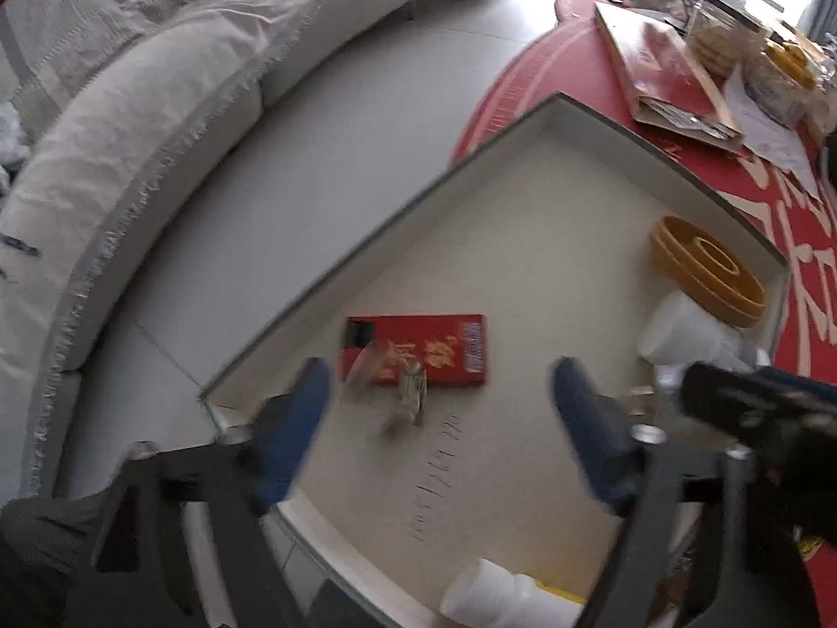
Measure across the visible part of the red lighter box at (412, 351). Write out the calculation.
Actual size ≈ 6.8 cm
Edges: (341, 352), (485, 350)
Size in the image = √((485 − 341)² + (352 − 350)²) = 144 px
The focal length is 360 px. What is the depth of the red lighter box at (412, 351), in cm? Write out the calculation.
Depth = focal length × actual size ÷ size in the image = 360 × 6.8 ÷ 144 = 17.0 cm
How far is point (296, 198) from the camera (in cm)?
80.4
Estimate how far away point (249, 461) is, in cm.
6.5
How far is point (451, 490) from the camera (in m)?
0.140
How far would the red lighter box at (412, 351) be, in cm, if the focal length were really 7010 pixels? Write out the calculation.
Depth = focal length × actual size ÷ size in the image = 7010 × 6.8 ÷ 144 = 331.0 cm
